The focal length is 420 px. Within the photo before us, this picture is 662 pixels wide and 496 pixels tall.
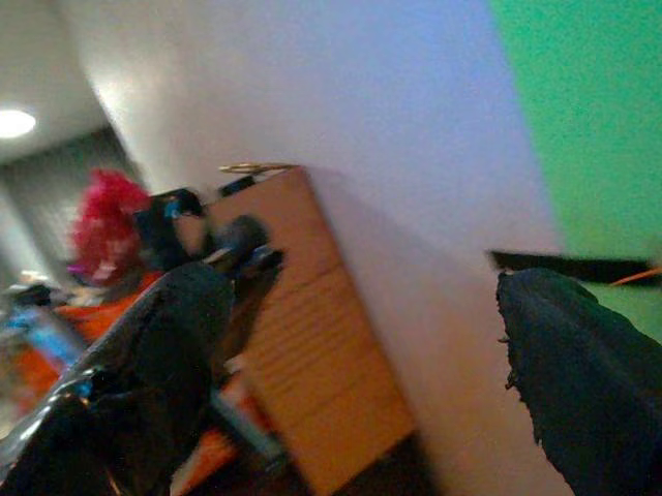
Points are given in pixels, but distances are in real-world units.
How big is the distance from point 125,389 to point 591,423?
0.07 meters

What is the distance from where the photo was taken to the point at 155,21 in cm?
84.8

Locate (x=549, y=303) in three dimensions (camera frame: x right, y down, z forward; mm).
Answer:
(45, 13, 84)

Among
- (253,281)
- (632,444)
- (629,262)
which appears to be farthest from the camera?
(629,262)

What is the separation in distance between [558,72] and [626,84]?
3.3cm

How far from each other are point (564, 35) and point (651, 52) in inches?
1.55

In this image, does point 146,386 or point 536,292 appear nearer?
point 146,386

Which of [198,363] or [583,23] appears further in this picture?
[583,23]

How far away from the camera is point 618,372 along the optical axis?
0.06m

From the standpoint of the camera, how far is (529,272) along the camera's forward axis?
0.10 m

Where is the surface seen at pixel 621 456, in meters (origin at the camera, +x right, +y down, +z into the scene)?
(0.043, 0.032, 0.062)

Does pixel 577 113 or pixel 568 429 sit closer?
pixel 568 429

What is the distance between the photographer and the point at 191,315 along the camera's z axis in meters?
0.08

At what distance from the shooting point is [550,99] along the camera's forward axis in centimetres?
22.2

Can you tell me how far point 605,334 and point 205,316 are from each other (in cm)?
7.2

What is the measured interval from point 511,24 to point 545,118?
0.05 metres

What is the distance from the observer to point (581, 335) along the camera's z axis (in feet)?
0.24

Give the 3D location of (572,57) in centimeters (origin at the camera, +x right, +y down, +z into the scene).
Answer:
(11.9, -9.0, 20.3)

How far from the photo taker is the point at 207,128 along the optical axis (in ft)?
2.84

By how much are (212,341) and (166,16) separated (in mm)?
883

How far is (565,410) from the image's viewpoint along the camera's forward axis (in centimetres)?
7.3

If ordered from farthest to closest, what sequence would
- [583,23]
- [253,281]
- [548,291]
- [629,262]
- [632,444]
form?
[629,262] > [583,23] > [253,281] > [548,291] > [632,444]

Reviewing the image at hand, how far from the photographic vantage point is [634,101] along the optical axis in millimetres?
189
